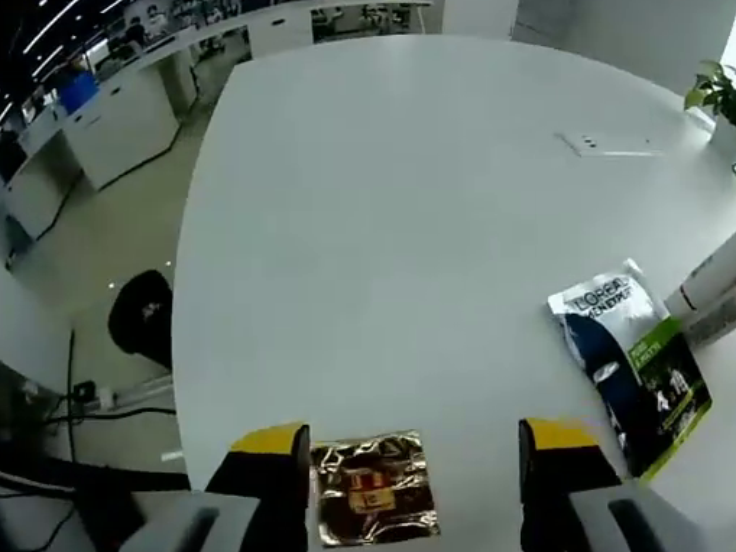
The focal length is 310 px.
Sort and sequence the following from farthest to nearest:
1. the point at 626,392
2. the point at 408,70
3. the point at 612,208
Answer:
the point at 408,70
the point at 612,208
the point at 626,392

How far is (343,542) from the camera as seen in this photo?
0.107m

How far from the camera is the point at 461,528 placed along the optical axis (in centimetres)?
10.6

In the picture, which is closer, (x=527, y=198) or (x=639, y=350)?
(x=639, y=350)

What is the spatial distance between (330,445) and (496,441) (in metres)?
0.085

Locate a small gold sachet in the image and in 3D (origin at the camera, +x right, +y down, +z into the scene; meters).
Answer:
(372,487), at (-0.001, 0.103, 0.124)

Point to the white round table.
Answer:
(368, 210)

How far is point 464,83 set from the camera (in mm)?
373

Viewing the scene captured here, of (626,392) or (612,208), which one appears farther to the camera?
(612,208)

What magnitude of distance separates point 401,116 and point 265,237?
0.675ft

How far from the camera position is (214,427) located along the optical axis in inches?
5.59

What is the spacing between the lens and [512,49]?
21.14 inches

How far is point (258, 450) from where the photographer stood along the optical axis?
0.084 meters

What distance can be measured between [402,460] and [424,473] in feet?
0.042

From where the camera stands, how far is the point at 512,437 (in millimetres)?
130

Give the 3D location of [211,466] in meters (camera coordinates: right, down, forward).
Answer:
(-0.091, 0.102, 0.130)

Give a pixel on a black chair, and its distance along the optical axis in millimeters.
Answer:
[151, 314], 862 millimeters

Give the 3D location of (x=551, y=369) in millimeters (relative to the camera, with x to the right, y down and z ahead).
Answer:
(105, 54, 148)

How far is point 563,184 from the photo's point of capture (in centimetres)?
23.8

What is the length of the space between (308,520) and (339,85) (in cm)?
46.2
